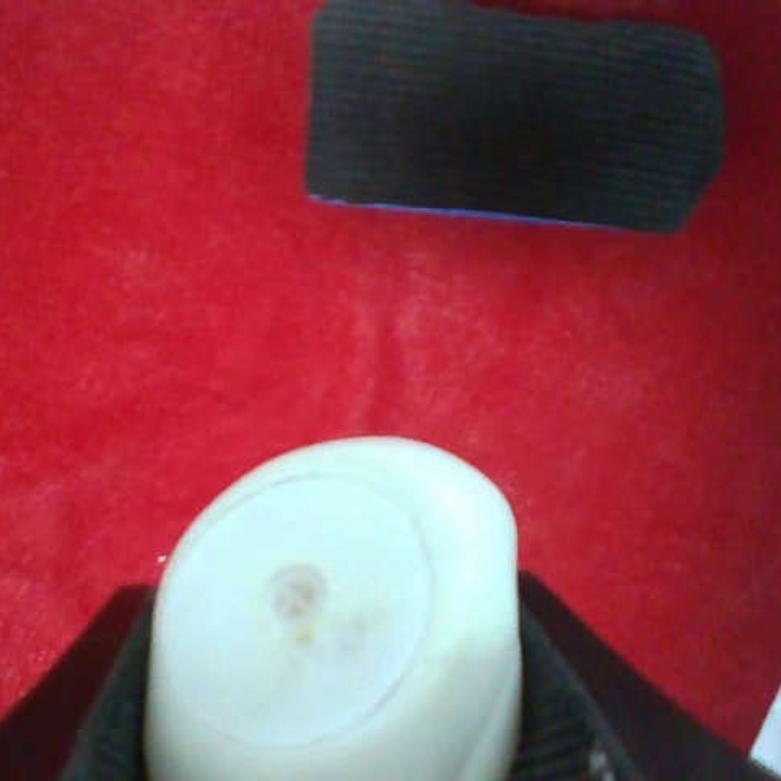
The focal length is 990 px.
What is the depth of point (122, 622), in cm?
9.9
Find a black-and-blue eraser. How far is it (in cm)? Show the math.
Pixel: (518, 114)
Endpoints: (310, 94), (723, 131)
Apparent size = √((723 − 310)² + (131 − 94)²) = 415 px
True size ≈ 12.0 cm
Distance = focal length × true size / apparent size = 990 × 12.0 / 415 = 28.6 cm
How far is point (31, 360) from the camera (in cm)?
29.4
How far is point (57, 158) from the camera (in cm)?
28.8
